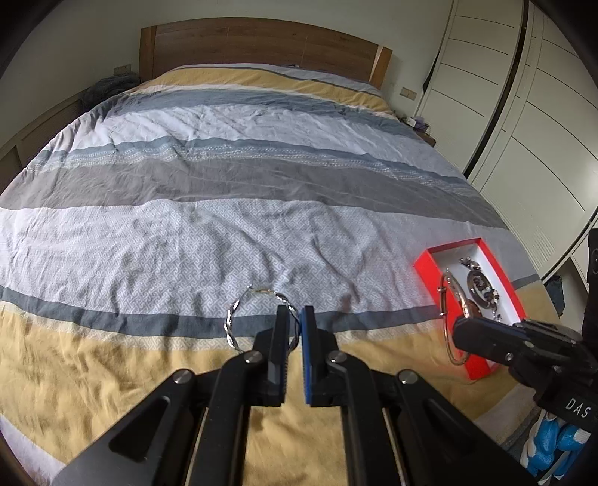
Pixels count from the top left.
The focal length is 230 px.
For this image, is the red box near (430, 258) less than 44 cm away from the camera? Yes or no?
Yes.
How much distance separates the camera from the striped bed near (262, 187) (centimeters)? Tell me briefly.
Maybe 35.7 cm.
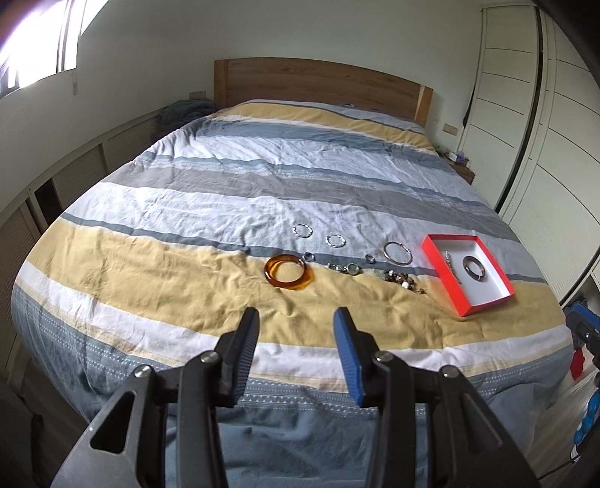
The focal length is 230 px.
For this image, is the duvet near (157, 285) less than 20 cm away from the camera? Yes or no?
No.
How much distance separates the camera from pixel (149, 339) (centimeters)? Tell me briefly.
Maybe 27.0 cm.
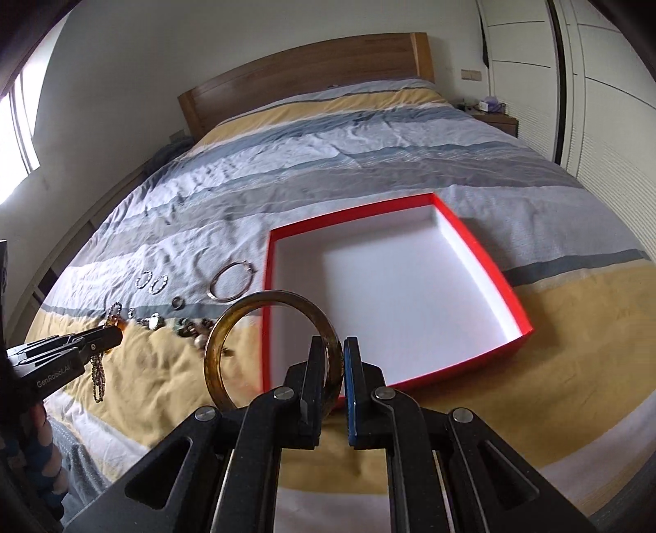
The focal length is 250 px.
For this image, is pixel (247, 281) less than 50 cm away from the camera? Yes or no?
Yes.
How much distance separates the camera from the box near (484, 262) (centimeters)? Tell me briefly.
Maybe 20.2 cm.
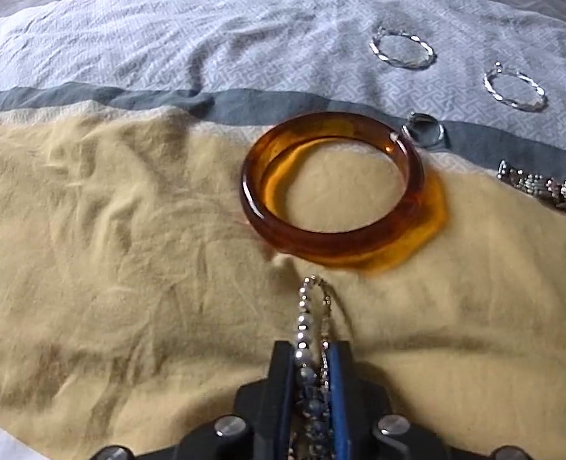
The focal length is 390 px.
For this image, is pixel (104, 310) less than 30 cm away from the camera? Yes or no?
Yes.
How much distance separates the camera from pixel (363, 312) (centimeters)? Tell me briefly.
Maybe 12.1 cm.
